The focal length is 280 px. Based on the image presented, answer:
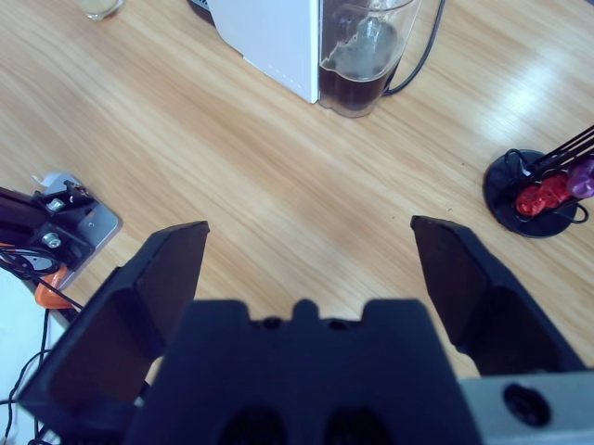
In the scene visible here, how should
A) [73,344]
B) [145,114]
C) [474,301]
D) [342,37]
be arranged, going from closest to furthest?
[73,344] → [474,301] → [342,37] → [145,114]

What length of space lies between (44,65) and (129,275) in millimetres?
538

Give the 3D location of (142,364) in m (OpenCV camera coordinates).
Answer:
(-0.047, 0.038, 0.080)

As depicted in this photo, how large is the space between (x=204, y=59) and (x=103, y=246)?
28.5 centimetres

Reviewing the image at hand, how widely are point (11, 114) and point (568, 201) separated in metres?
0.703

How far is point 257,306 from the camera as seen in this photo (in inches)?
12.42

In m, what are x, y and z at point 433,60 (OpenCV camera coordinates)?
(0.177, -0.239, 0.374)

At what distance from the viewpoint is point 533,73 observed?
1.199 ft

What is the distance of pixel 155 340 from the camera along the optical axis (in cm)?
8.2

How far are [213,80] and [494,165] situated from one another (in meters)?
0.382

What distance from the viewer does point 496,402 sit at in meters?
0.044

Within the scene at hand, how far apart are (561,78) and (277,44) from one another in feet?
1.271

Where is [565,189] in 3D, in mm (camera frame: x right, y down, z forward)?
(240, -42, 248)

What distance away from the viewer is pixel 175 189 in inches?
13.66

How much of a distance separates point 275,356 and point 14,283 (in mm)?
455

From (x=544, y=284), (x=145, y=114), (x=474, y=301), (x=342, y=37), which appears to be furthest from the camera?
(x=145, y=114)

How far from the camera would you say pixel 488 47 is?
37.5cm

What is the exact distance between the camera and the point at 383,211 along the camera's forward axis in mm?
334

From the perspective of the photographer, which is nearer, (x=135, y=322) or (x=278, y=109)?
(x=135, y=322)

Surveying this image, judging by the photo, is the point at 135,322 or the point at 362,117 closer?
the point at 135,322

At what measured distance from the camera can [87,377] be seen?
0.195ft

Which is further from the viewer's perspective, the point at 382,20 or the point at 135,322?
the point at 382,20

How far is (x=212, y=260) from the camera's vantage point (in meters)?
0.328
